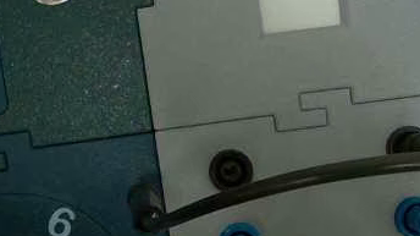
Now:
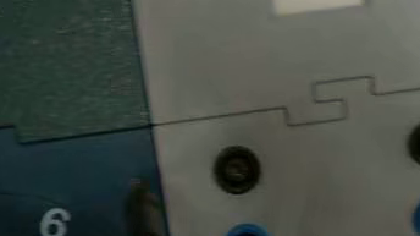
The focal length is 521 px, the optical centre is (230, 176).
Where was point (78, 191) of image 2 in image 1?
[84, 191]
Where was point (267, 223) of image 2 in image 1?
[259, 222]
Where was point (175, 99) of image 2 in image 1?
[174, 107]
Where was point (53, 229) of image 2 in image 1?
[60, 227]
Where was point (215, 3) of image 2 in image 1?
[211, 22]
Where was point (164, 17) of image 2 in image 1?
[166, 35]
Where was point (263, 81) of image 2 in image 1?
[253, 91]
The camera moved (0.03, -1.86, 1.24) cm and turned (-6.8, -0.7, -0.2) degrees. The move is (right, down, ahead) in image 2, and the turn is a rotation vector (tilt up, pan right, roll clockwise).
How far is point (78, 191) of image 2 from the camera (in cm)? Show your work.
In image 1: (84, 191)
Lens distortion: small
With the camera's turn undone = (84, 191) rotated by (6.8, 0.7, 0.2) degrees = (90, 129)
Disparity in y = 129 − 191 = -62 px
Pixels from centre = 129 − 176 = -47 px
Depth = (focal length × move down − pixels from centre × move ahead) ÷ disparity = (521 × (-1.86) − (-47) × 1.24) ÷ (-62) = (-969.06 − (-58.28)) ÷ (-62) = -910.78 ÷ (-62) = 14.7 cm
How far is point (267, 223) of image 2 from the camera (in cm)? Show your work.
In image 1: (259, 222)
Lens distortion: small
With the camera's turn undone = (259, 222) rotated by (6.8, 0.7, 0.2) degrees = (265, 160)
Disparity in y = 160 − 223 = -63 px
Pixels from centre = 160 − 176 = -16 px
Depth = (focal length × move down − pixels from centre × move ahead) ÷ disparity = (521 × (-1.86) − (-16) × 1.24) ÷ (-63) = (-969.06 − (-19.84)) ÷ (-63) = -949.22 ÷ (-63) = 15.1 cm
